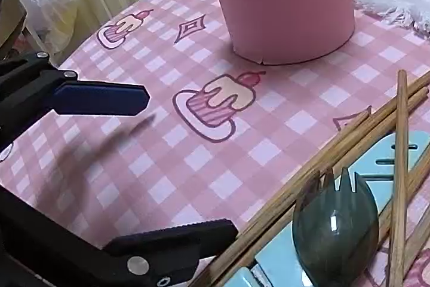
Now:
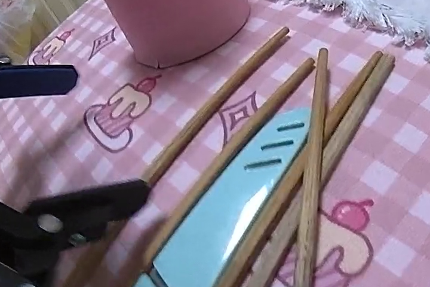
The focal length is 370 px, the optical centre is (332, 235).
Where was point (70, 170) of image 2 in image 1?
[158, 153]
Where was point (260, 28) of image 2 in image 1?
[368, 43]
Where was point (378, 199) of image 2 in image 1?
out of view
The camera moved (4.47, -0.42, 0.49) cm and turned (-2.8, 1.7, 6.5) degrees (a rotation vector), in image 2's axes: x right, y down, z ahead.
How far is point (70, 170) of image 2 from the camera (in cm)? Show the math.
In image 1: (158, 153)
Lens distortion: too large to triangulate
Estimated depth ≈ 16.7 cm
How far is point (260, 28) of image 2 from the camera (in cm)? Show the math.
In image 1: (368, 43)
Lens distortion: too large to triangulate
Estimated depth ≈ 19.0 cm
